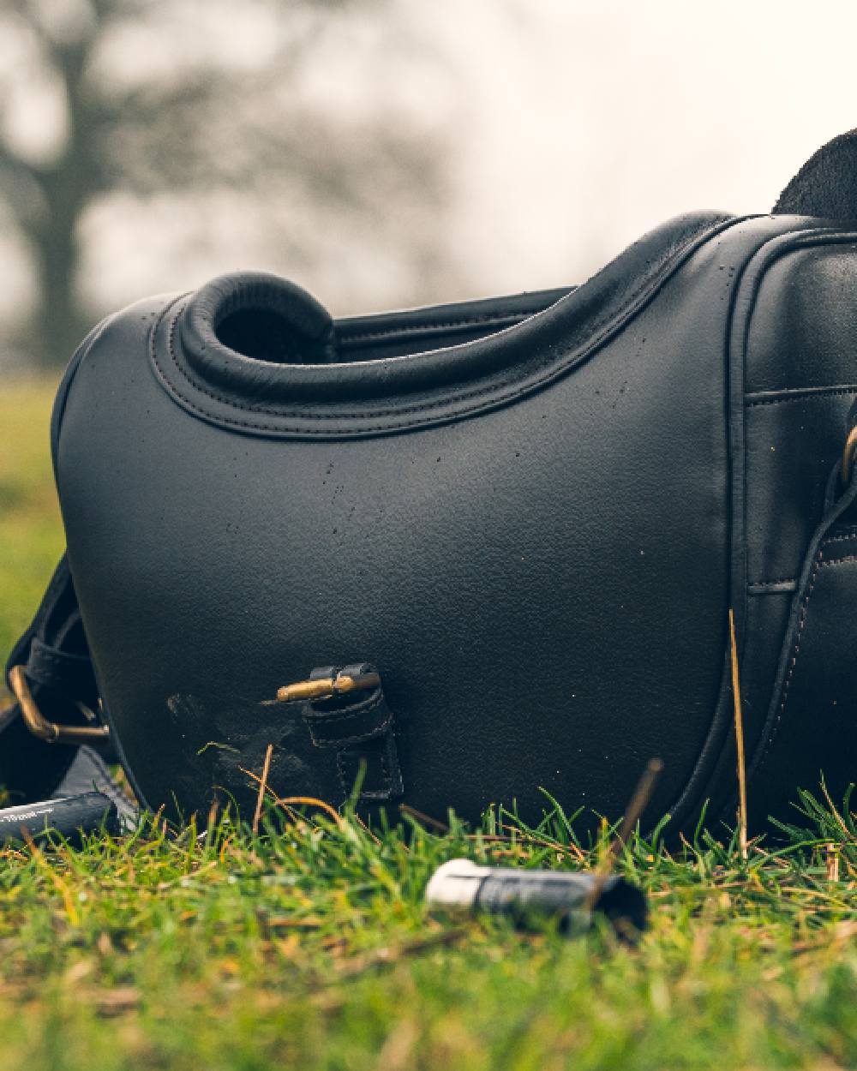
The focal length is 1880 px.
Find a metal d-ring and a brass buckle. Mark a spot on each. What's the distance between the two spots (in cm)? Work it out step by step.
Metal d-ring: pixel (54, 727), depth ≈ 80.4 cm
Brass buckle: pixel (326, 686), depth ≈ 66.6 cm
Gap across the image ≈ 12.7 cm
Depth gap = 80.4 − 66.6 = 13.8 cm
Distance = √(gap across the image² + depth gap²) = √(12.7² + 13.8²) = 18.8 cm
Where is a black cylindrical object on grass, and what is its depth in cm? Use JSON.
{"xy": [539, 895], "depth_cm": 54.8}
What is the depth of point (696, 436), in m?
0.634
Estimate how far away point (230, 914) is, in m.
0.566
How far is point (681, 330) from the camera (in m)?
0.640
